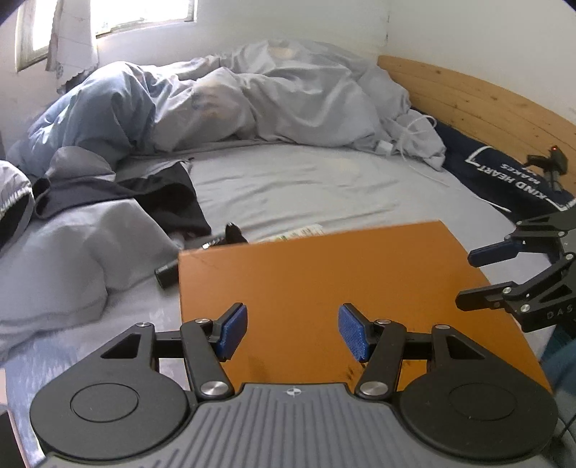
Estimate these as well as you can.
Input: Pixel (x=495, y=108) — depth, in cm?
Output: 80.9 cm
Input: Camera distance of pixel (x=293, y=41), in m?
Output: 0.923 m
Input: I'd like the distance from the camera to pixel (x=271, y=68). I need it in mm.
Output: 834 mm
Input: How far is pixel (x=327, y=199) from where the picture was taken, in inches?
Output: 22.8 in
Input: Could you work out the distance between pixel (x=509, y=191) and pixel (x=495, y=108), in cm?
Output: 50.9 cm
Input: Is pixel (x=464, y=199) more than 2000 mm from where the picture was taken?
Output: no
